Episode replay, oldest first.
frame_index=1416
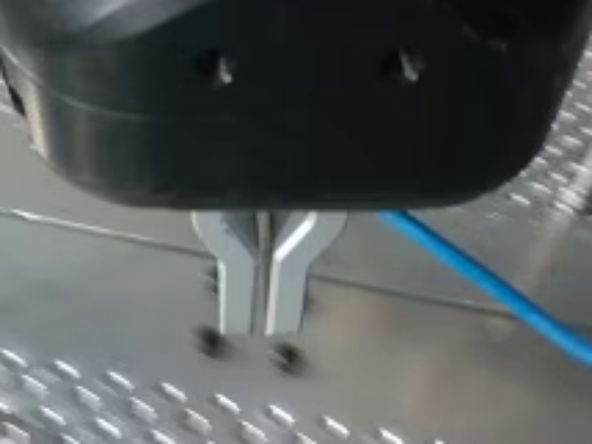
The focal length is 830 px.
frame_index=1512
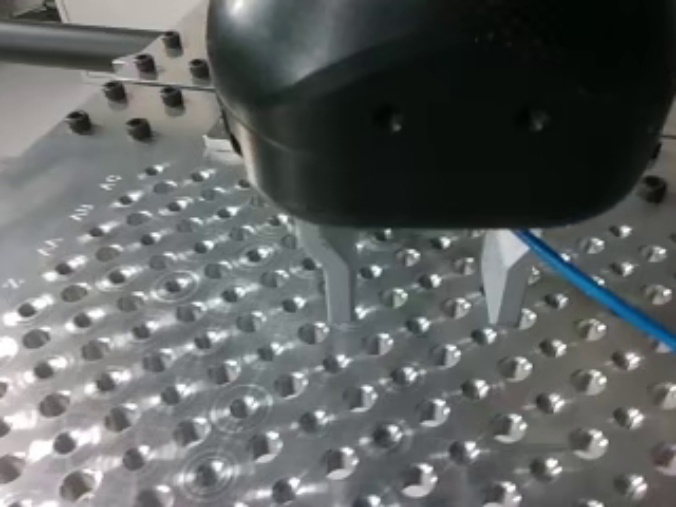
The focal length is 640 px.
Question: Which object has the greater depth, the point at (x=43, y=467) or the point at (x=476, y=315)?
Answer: The point at (x=476, y=315).

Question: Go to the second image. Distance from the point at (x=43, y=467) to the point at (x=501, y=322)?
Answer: 0.127 m.

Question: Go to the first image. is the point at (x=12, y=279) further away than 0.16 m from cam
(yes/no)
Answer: Yes.

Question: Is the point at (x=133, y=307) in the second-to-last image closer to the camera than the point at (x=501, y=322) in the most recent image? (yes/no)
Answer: No.

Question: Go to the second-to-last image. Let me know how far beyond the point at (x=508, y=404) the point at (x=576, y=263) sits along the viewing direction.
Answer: 0.060 m.

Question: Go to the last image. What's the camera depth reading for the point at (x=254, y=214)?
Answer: 0.240 m.

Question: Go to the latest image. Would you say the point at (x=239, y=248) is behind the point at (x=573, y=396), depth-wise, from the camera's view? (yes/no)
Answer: Yes.

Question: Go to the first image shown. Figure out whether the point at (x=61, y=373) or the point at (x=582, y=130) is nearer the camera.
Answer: The point at (x=61, y=373).

